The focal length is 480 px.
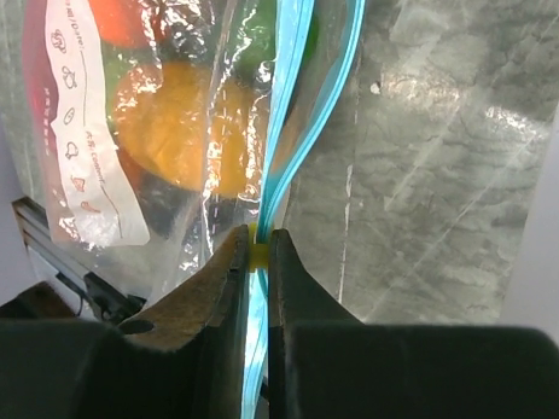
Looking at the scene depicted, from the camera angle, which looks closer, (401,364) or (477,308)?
(401,364)

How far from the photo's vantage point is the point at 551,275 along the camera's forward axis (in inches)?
7.60

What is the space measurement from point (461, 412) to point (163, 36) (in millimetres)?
181

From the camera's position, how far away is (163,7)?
178 mm

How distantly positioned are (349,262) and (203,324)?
19.8 centimetres

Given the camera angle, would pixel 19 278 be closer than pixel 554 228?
No

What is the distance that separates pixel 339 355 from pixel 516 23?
0.17m

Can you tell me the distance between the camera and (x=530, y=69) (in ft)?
0.55

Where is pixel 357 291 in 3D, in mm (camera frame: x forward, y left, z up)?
(275, -45, -47)

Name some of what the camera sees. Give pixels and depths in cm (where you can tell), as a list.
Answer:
- zipper [290,46]: 11.8 cm
- yellow fruit [172,123]
- strip [255,347]

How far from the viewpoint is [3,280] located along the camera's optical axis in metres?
0.69

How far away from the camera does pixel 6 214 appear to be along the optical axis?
657mm

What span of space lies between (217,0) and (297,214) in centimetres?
14.1

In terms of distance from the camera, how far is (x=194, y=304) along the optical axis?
0.290ft

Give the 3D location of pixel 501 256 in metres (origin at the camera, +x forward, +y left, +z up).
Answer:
(0.205, -0.096, -0.020)

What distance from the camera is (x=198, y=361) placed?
62 mm

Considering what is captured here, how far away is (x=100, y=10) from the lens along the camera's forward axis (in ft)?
0.60

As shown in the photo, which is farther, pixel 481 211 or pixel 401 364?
pixel 481 211
